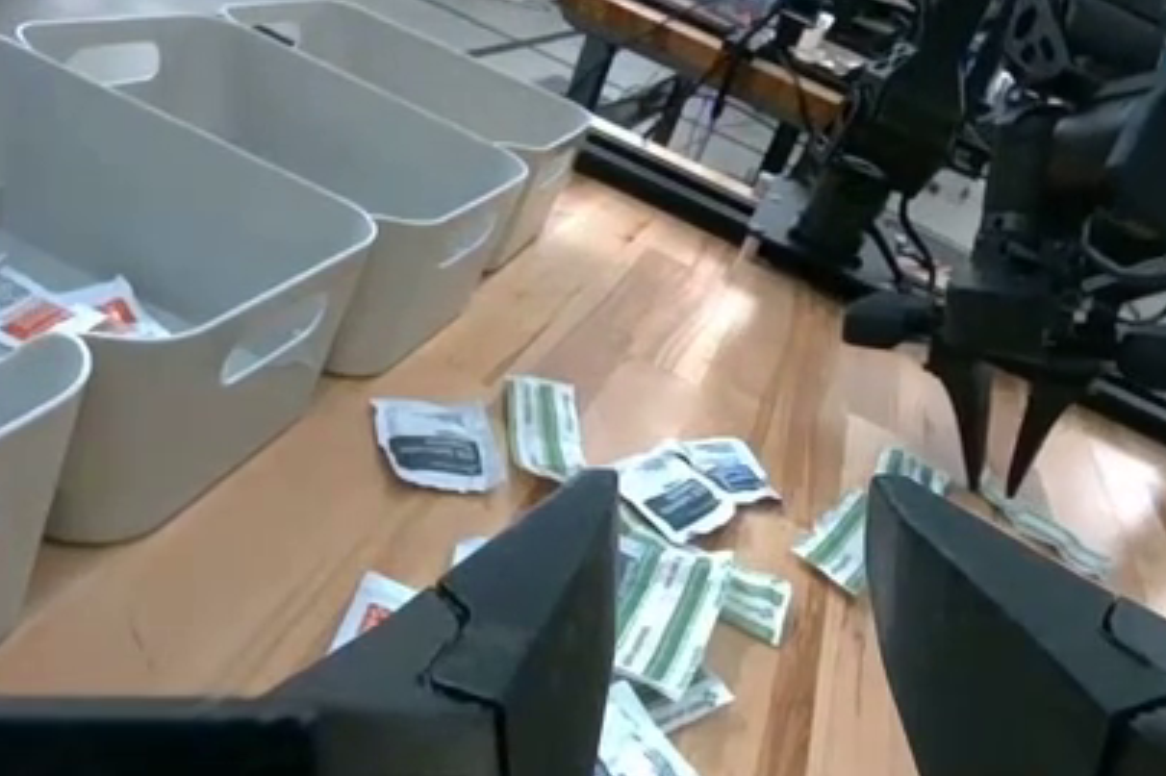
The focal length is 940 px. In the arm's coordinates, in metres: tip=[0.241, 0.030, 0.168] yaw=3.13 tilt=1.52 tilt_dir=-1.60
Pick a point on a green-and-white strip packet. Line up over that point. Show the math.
Green-and-white strip packet: at (544, 402)
Spot straight below the gripper: below the picture
Offset right in the picture ≈ -0.016 m
Offset up in the picture ≈ 0.303 m
Picture right, in the arm's axes = (cos(yaw), sin(yaw)) = (cos(3.13), sin(3.13)) = (-1.000, 0.012)
Picture up, in the arm's axes = (-sin(yaw), cos(yaw)) = (-0.012, -1.000)
Move = offset right × picture right + offset up × picture up = -0.016 × (-1.000, 0.012) + 0.303 × (-0.012, -1.000) = (0.012, -0.303) m
New position = tip + move = (0.241, 0.030) + (0.012, -0.303) = (0.253, -0.273) m
Length of the move = √(0.012² + (-0.303)²) = 0.303 m
Lined up to begin with (within 0.02 m)? 0.303 ≥ 0.02, so no
